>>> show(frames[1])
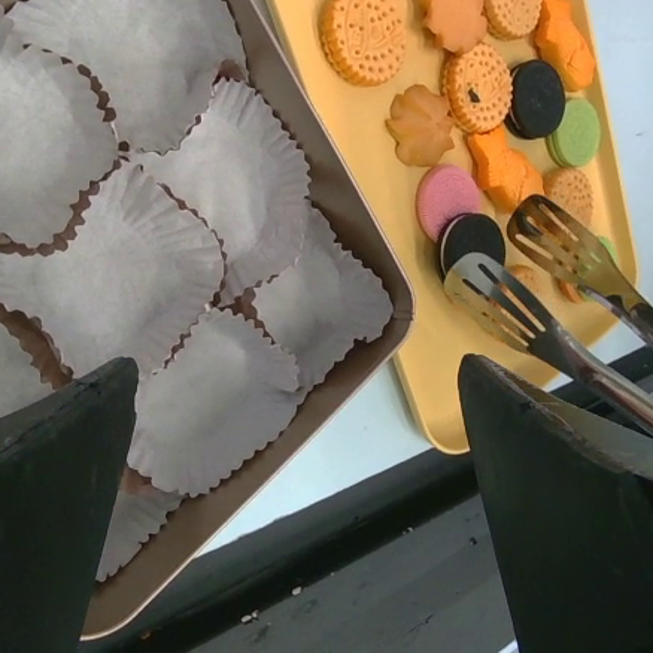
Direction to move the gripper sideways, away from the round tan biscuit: left.
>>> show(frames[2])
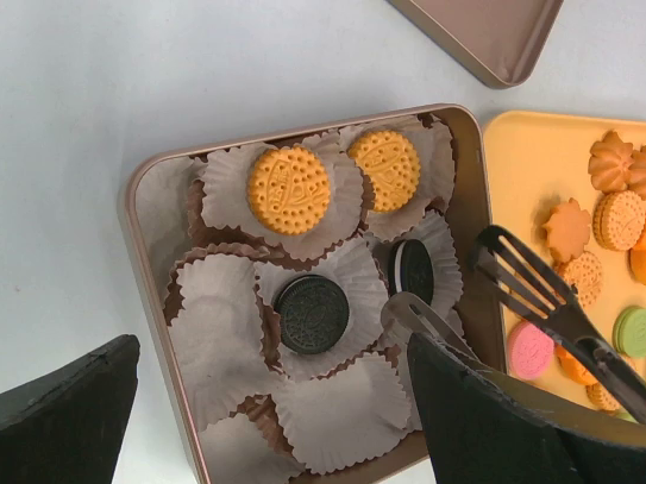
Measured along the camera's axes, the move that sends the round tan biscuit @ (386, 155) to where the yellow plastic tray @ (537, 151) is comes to 123mm to the right, 21mm up and 62mm forward.
